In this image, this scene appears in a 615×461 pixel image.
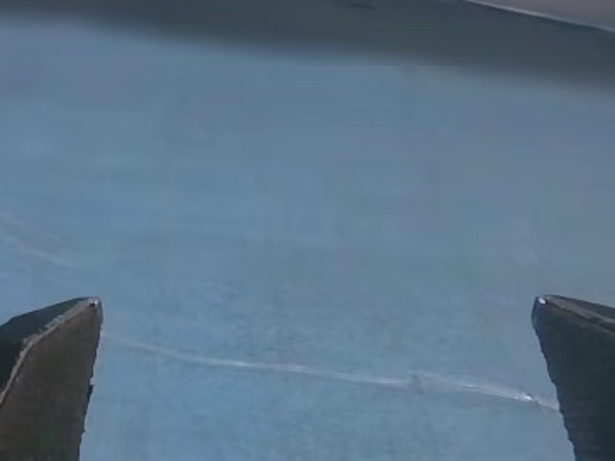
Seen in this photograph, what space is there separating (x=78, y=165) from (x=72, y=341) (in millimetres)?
209

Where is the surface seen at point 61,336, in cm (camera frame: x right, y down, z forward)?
(-3.2, 1.4, 8.5)

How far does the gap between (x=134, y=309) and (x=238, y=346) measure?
0.121ft

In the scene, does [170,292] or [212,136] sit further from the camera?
[212,136]

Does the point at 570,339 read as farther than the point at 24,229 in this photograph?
No

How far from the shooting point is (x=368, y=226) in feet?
0.926

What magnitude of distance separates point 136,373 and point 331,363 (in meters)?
0.061

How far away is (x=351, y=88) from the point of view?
400 mm

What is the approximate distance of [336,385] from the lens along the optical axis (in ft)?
0.673

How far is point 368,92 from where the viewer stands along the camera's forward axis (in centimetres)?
39.9

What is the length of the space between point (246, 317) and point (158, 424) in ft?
0.176

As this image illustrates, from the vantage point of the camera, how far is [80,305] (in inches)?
3.69

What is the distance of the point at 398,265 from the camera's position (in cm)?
26.3

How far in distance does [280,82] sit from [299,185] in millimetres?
114

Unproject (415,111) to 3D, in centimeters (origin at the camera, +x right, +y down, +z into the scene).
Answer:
(6.1, -6.8, 39.0)

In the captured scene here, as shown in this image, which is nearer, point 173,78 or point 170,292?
point 170,292

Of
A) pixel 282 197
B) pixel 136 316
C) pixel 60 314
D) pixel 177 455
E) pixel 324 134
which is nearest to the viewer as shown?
pixel 60 314

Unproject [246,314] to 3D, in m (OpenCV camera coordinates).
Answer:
(-0.021, 0.029, 0.224)

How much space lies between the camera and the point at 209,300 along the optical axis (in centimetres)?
22.6

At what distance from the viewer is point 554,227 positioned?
1.015ft

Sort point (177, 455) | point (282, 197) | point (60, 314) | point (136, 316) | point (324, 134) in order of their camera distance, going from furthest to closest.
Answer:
point (324, 134), point (282, 197), point (136, 316), point (177, 455), point (60, 314)

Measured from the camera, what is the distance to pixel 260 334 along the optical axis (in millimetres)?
217

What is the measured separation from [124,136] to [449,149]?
0.546ft
